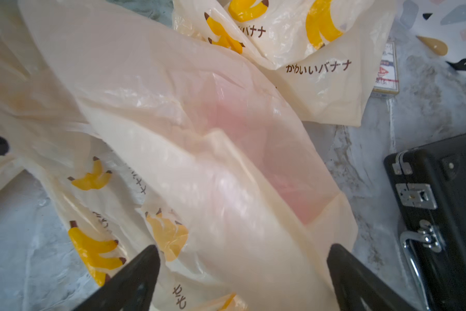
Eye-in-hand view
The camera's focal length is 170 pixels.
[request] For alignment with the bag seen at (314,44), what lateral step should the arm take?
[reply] 65 millimetres to the right
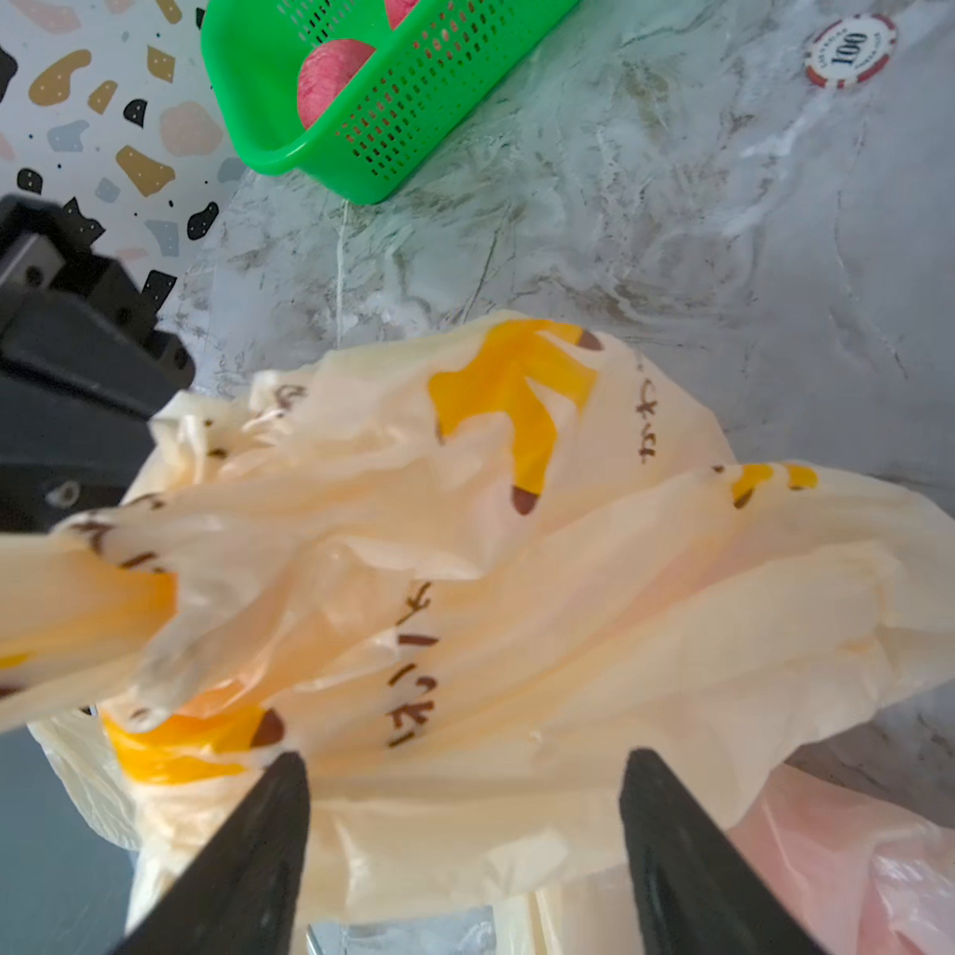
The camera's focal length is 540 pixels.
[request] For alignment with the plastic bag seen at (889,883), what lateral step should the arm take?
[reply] 122 millimetres to the right
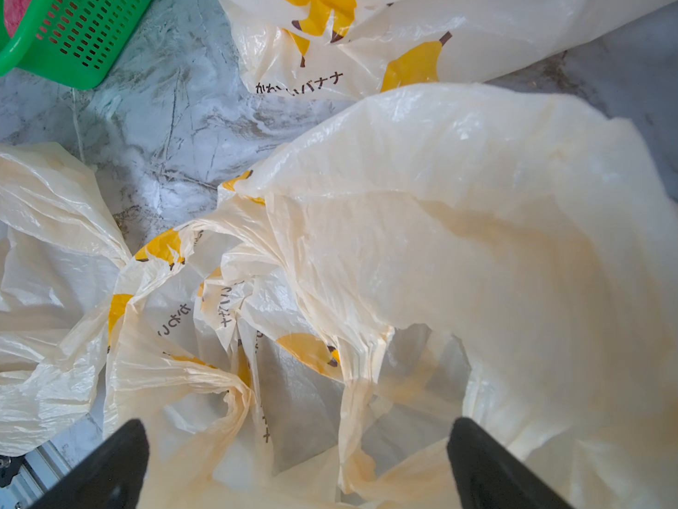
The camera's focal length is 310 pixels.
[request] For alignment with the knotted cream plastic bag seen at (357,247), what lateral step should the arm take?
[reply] 26 millimetres to the right
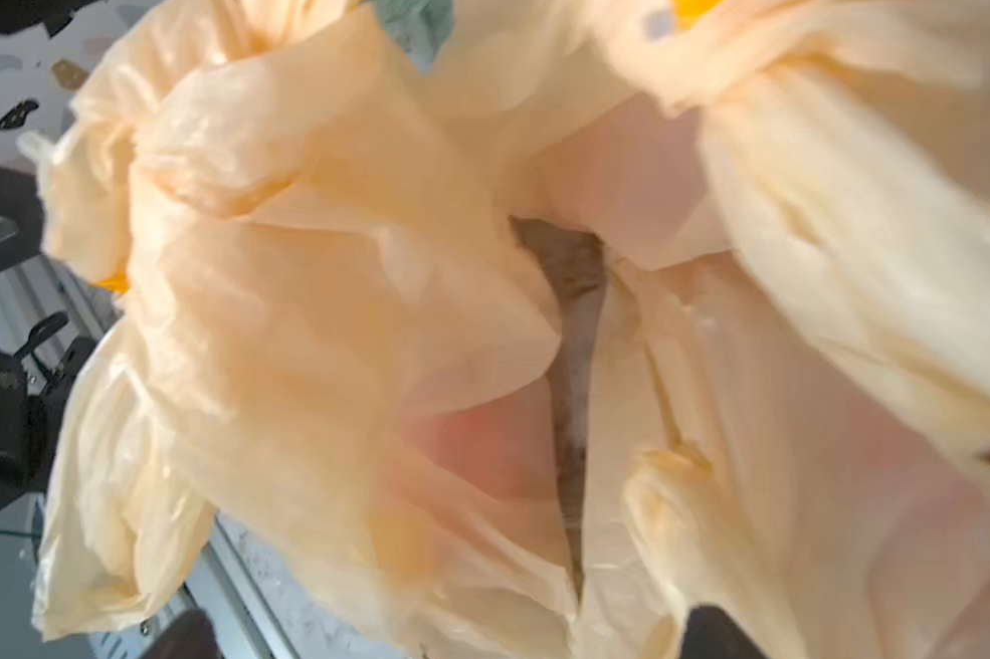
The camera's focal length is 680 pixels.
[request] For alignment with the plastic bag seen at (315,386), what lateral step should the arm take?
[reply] 31 millimetres to the left
